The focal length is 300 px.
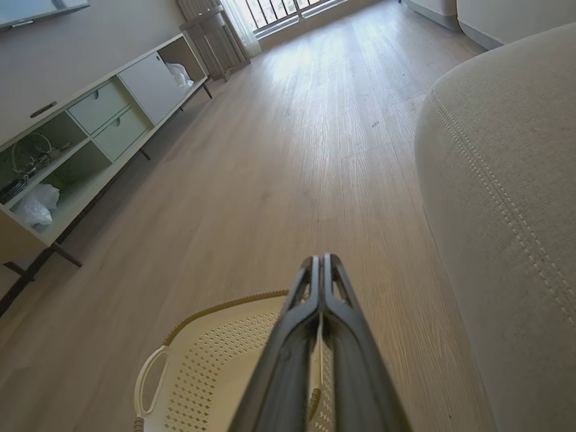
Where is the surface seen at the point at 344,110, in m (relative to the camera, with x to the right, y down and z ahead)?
(0.250, -0.465, 1.298)

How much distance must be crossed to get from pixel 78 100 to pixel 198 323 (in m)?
1.408

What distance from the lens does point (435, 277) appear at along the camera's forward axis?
0.561 metres

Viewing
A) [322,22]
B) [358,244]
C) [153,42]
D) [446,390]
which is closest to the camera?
[446,390]

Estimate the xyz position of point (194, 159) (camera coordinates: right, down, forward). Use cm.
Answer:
(-49.1, -29.8, 164.3)

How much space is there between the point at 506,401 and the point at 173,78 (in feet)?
7.681

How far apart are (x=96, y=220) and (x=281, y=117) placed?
108.7cm

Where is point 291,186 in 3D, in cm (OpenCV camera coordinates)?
(1.4, -10.1, 103.4)

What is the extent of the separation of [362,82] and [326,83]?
276 mm

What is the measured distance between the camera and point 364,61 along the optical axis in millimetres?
1654

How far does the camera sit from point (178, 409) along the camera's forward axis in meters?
0.509

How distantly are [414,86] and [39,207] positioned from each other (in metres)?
1.594

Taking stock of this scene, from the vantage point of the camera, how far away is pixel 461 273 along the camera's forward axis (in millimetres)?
309

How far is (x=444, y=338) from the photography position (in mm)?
476

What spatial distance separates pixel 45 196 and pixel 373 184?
134.4cm

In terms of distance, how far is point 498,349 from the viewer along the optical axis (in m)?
0.223

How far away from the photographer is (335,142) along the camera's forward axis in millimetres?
1119

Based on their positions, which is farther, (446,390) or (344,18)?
(344,18)

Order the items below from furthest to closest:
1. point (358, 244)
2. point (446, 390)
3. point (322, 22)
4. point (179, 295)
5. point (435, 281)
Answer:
point (322, 22) > point (179, 295) > point (358, 244) > point (435, 281) > point (446, 390)

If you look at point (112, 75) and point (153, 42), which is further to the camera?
point (153, 42)

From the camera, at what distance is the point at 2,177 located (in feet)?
4.225

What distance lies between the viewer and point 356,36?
2124mm

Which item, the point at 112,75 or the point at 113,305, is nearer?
the point at 113,305
